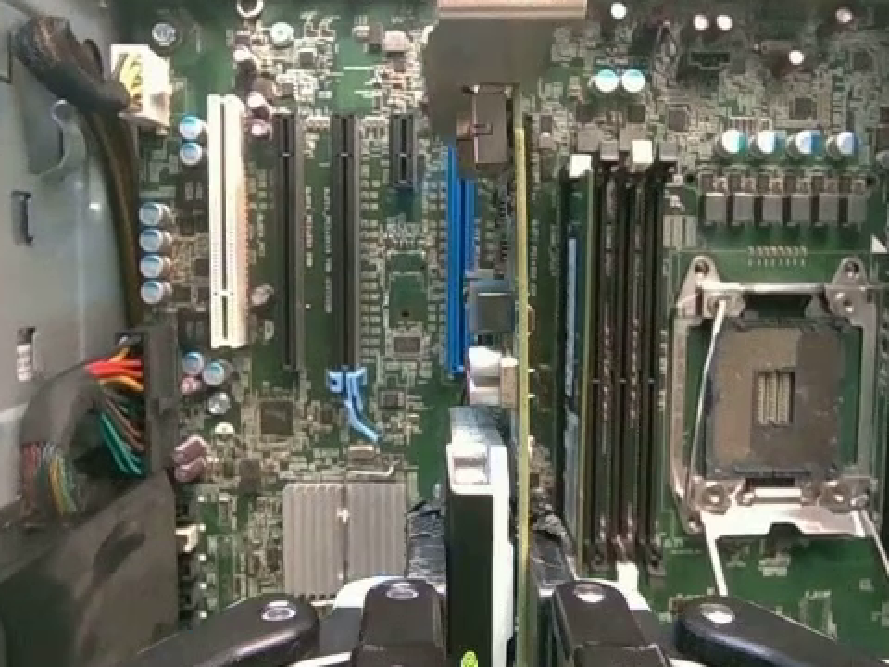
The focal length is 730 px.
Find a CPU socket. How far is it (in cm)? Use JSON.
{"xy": [778, 395], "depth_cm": 26.8}
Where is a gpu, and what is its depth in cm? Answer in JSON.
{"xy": [484, 508], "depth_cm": 12.0}
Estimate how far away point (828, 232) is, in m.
0.265
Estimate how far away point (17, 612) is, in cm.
15.7
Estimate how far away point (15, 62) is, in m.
0.198
